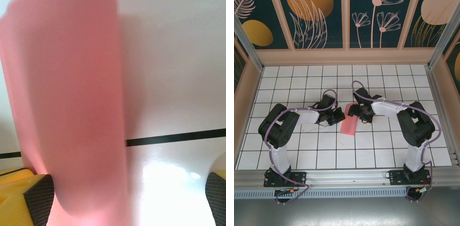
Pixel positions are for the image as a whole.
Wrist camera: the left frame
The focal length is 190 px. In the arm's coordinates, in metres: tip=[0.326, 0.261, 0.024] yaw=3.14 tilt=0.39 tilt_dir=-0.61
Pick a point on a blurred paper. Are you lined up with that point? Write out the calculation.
Blurred paper: at (69, 116)
Where the gripper would land: (137, 169)
Offset right in the picture ≈ -0.040 m
Offset up in the picture ≈ 0.029 m
Picture right, in the arm's axes = (cos(yaw), sin(yaw)) = (cos(3.14), sin(3.14)) = (-1.000, 0.002)
Picture up, in the arm's axes = (-sin(yaw), cos(yaw)) = (-0.002, -1.000)
Move = offset right · picture right + offset up · picture up = -0.040 · (-1.000, 0.002) + 0.029 · (-0.002, -1.000) = (0.040, -0.029) m
Target = tip + move = (0.326, 0.261) + (0.040, -0.029) = (0.366, 0.232) m
Distance to move = √(0.040² + (-0.029)²) = 0.049 m
Lined up (within 0.02 m)? 0.049 ≥ 0.02, so no
